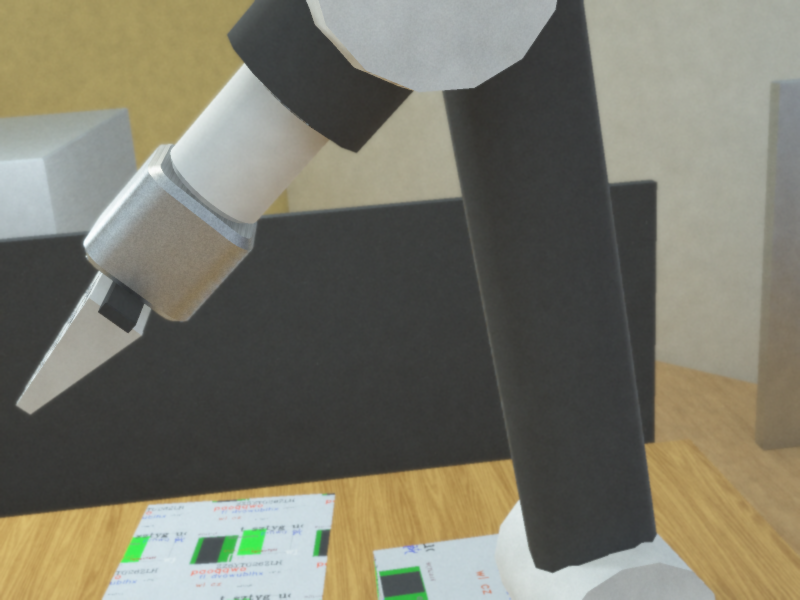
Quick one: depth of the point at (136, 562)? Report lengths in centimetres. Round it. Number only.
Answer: 96
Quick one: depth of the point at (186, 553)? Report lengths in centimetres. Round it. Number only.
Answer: 97
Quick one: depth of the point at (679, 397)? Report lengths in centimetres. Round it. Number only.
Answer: 333
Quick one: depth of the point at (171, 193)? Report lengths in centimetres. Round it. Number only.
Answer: 39
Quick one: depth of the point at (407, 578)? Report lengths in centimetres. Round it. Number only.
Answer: 80
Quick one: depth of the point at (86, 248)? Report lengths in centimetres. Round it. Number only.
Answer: 40
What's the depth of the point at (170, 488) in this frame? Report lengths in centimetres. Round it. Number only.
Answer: 124
